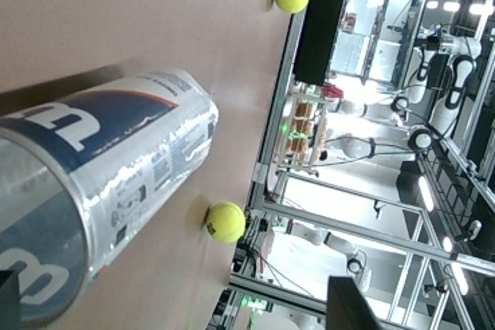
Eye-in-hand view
TCP aim correction toward the can at (39,192) = left: 67 millimetres and up: 17 millimetres
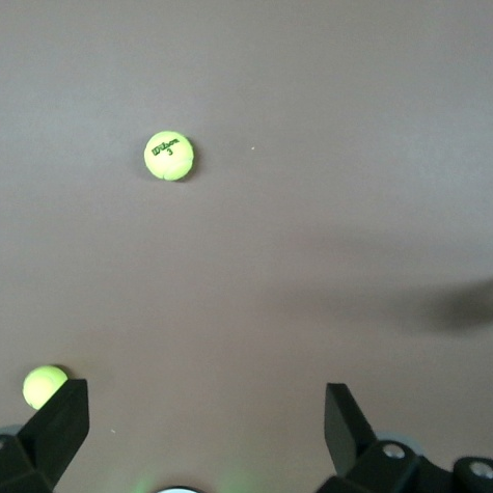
TCP aim correction toward the ball at (168,153) = left: 77 millimetres and up: 165 millimetres
